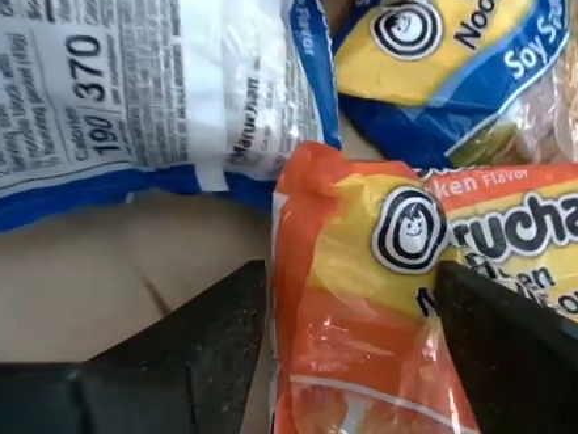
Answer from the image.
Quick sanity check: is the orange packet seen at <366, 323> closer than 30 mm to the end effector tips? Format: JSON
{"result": true}

